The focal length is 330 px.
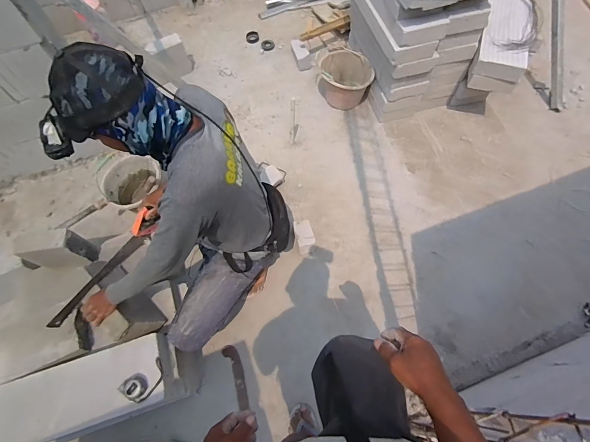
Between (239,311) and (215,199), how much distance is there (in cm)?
74.7

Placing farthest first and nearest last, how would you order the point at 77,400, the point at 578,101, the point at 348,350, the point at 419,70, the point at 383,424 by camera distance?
1. the point at 578,101
2. the point at 419,70
3. the point at 77,400
4. the point at 348,350
5. the point at 383,424

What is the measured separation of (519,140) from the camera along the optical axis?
5.636ft

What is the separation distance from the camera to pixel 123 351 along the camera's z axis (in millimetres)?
1067

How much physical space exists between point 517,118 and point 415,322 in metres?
1.29

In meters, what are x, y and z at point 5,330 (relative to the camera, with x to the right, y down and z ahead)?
(-1.163, 0.439, 1.318)

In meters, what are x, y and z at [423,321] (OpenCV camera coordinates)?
(0.528, 0.412, 1.349)

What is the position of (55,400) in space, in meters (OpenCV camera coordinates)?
(-0.740, 0.556, 1.014)

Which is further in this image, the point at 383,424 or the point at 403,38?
the point at 403,38

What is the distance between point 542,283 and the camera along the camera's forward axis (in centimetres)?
138.6

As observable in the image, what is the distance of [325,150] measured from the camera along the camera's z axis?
5.731ft

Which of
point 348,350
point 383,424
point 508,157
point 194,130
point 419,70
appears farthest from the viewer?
point 508,157

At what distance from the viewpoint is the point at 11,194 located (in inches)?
69.20

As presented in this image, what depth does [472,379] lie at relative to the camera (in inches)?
48.38

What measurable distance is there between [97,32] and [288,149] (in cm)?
152.0

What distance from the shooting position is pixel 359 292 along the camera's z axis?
1.38 m

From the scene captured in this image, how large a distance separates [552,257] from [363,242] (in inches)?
32.23

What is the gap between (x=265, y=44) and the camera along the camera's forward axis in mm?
2159

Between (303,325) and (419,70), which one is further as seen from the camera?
(419,70)

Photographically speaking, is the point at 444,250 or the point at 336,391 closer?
the point at 336,391

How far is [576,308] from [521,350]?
0.993 feet

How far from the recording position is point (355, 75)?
186.3 centimetres

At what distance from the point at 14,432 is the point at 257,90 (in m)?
1.83
